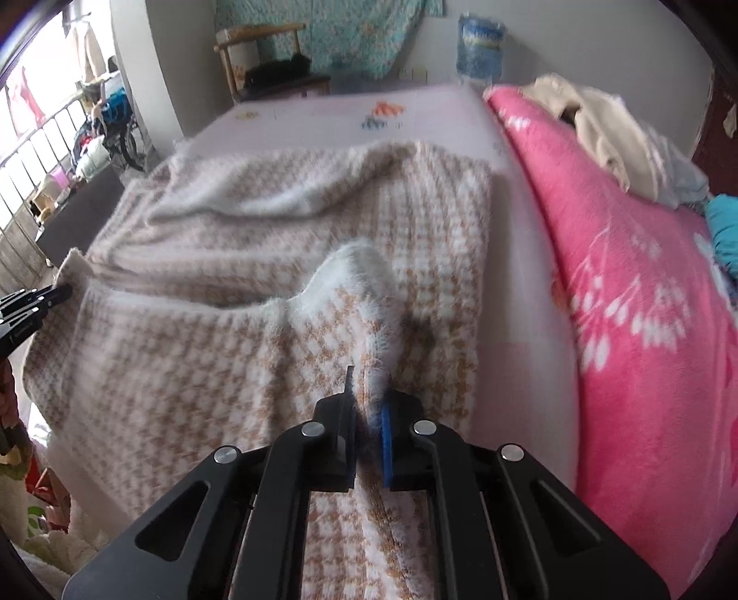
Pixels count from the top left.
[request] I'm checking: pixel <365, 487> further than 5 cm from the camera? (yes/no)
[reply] yes
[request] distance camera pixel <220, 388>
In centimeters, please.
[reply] That's 14.3 cm.
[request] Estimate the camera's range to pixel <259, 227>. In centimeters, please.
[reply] Maybe 20.3 cm.
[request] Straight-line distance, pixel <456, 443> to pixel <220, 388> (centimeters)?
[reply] It's about 13.2 cm.
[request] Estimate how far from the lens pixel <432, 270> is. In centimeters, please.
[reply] 16.8 cm, roughly.
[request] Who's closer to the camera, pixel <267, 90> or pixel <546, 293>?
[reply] That's pixel <546, 293>.
